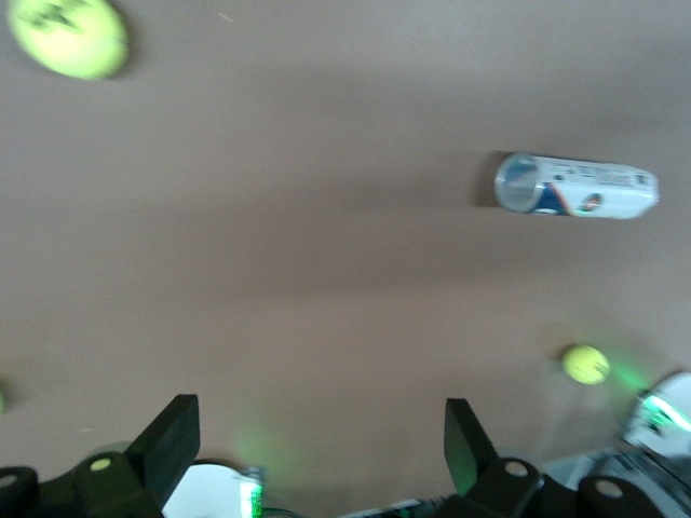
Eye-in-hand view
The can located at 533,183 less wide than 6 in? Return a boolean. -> True
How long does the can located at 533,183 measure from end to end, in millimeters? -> Measured along its longest side, the can located at 533,183 is about 214 mm.
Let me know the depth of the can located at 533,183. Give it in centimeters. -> The camera sees the can located at 533,183 at a depth of 49.6 cm.
